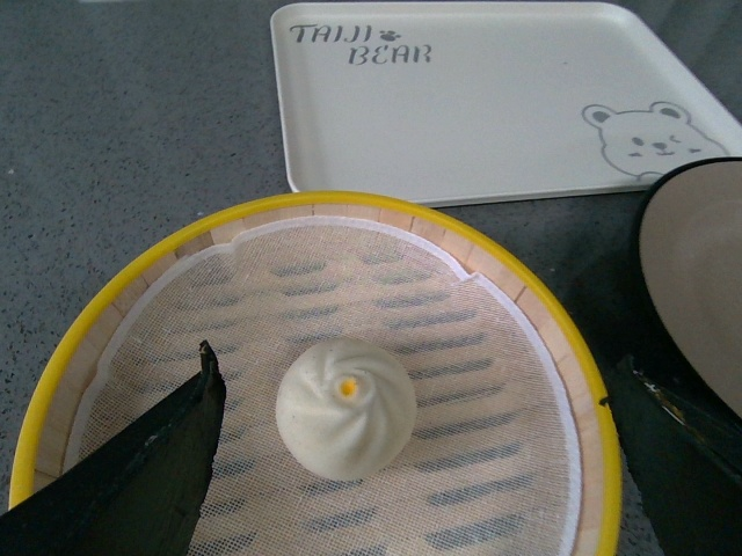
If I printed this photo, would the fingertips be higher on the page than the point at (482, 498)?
Yes.
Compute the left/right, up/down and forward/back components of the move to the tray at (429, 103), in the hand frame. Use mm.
Right: 42 mm; up: 7 mm; forward: 338 mm.
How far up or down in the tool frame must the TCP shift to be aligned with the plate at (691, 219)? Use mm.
Down: 38 mm.
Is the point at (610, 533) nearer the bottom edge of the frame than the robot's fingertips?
Yes.
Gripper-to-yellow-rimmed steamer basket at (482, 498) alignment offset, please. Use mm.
Right: 37 mm; down: 101 mm.
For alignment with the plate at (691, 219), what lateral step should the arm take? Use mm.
Right: 191 mm.
